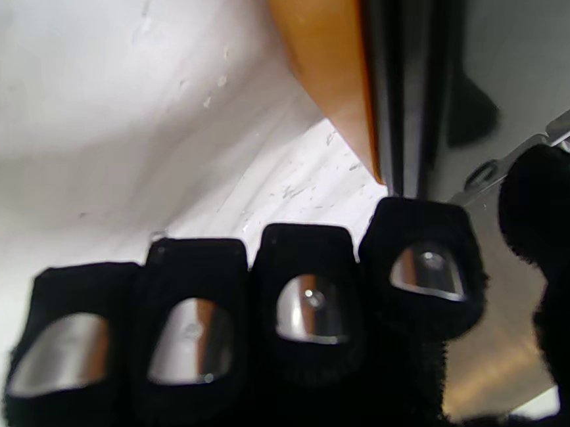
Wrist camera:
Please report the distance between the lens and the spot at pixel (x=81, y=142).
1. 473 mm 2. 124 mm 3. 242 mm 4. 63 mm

2. 124 mm

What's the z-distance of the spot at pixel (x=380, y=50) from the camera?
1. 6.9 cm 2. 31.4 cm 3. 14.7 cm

1. 6.9 cm

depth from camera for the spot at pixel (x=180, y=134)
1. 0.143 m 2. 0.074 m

1. 0.143 m

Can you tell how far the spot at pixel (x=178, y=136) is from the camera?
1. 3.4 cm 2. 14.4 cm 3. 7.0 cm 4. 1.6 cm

2. 14.4 cm

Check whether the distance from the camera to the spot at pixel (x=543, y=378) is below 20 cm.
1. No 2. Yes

1. No

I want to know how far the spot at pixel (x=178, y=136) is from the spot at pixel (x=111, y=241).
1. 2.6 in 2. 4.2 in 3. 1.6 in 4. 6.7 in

1. 2.6 in

